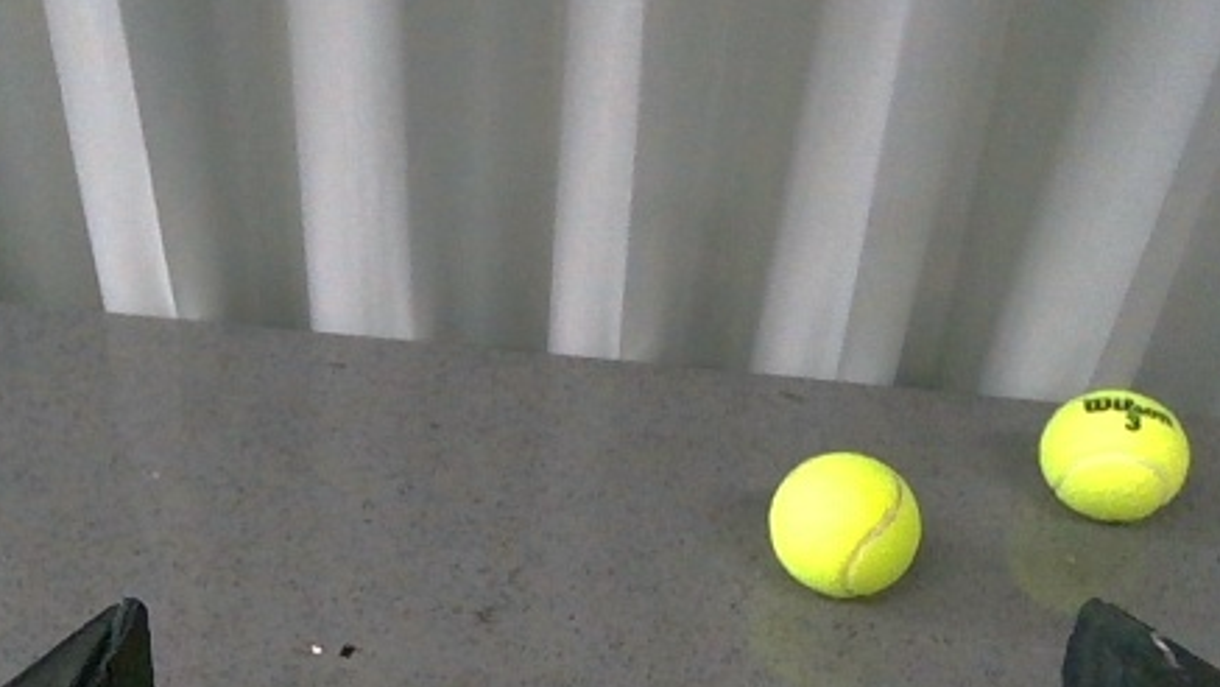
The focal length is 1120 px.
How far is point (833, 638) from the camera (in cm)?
50.5
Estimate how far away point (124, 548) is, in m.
0.546
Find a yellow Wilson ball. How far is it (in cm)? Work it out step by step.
Location: (1115, 451)
Endpoints: (1115, 389), (1115, 520)
Apparent size = 520 − 389 = 131 px
Real size ≈ 7.0 cm
Distance = focal length × real size / apparent size = 1120 × 7.0 / 131 = 59.8 cm
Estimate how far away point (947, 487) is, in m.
0.610
